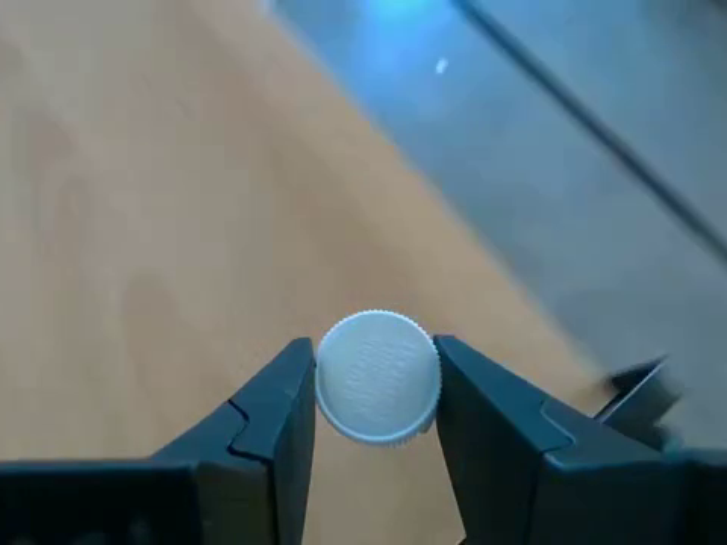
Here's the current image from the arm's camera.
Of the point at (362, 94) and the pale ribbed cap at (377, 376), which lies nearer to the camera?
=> The pale ribbed cap at (377, 376) is closest.
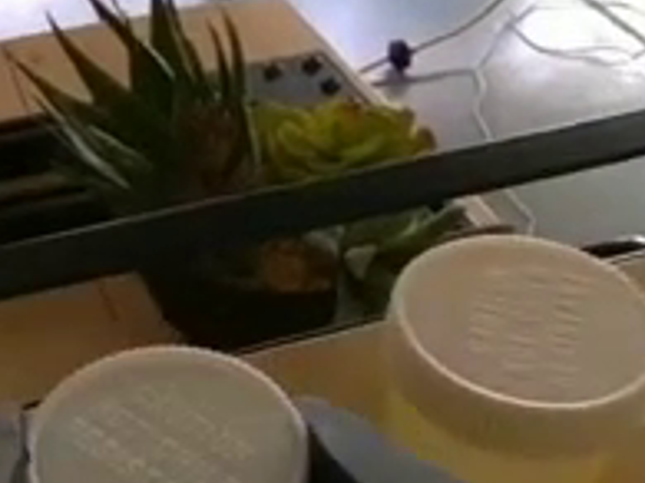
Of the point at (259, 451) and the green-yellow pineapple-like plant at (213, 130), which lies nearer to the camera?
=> The point at (259, 451) is closest.
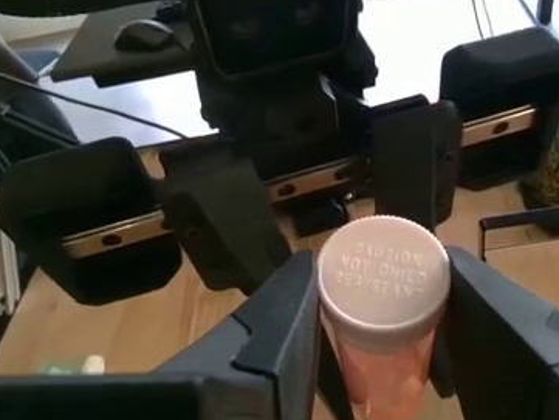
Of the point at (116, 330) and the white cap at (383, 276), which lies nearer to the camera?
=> The white cap at (383, 276) is closest.
